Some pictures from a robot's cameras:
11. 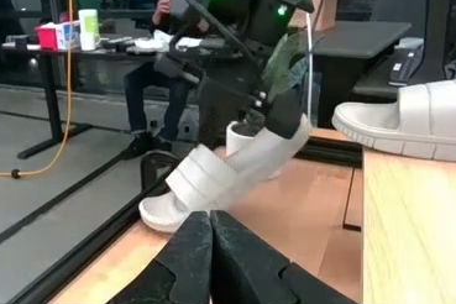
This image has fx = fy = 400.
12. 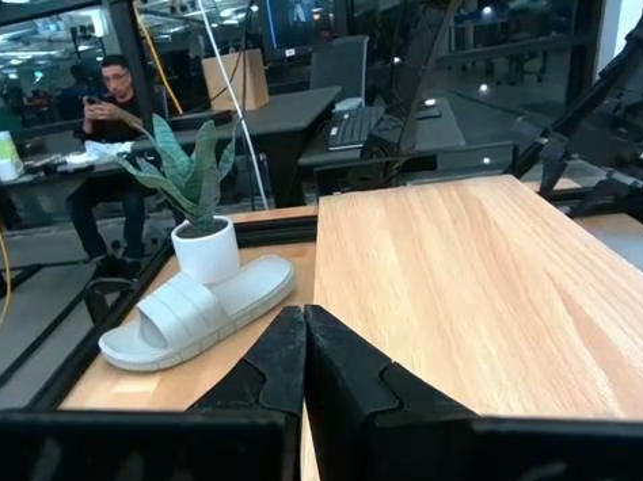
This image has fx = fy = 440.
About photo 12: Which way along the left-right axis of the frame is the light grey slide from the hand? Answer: left
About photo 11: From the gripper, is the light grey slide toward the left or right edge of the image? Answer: right
